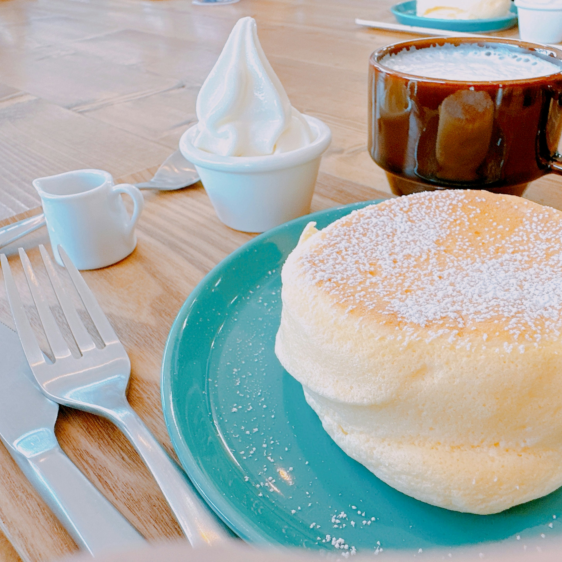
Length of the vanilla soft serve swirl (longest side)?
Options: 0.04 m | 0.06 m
0.06 m
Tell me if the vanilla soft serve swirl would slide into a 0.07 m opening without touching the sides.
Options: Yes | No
Yes
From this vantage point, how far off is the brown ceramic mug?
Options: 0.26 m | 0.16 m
0.26 m
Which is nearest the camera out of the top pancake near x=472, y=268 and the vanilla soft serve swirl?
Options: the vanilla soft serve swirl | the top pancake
the top pancake
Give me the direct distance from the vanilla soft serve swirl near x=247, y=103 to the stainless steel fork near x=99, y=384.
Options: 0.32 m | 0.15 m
0.15 m
